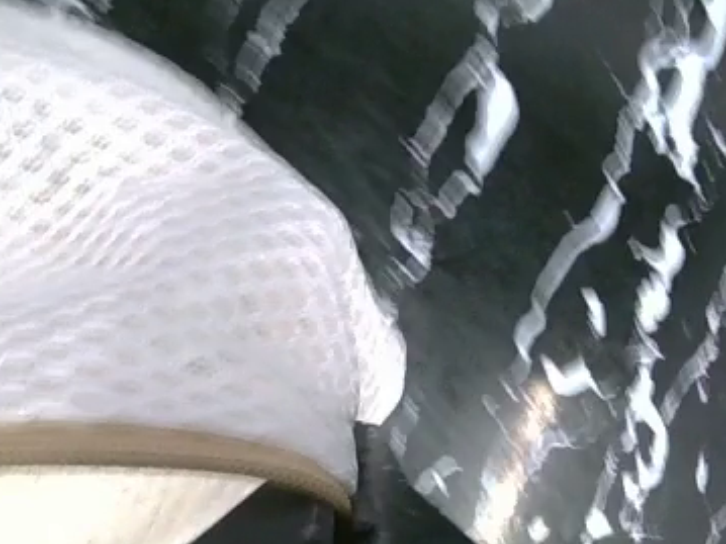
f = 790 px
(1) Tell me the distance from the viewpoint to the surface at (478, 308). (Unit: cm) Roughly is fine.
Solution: About 22 centimetres from the camera.
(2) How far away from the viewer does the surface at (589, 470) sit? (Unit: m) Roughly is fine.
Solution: About 0.24 metres.
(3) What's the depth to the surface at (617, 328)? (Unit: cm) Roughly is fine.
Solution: About 23 centimetres from the camera.
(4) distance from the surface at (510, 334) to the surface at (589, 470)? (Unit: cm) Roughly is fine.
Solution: roughly 5 centimetres
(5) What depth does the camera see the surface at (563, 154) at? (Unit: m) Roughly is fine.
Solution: Somewhere near 0.22 metres.
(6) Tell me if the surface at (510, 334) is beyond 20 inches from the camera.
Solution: no
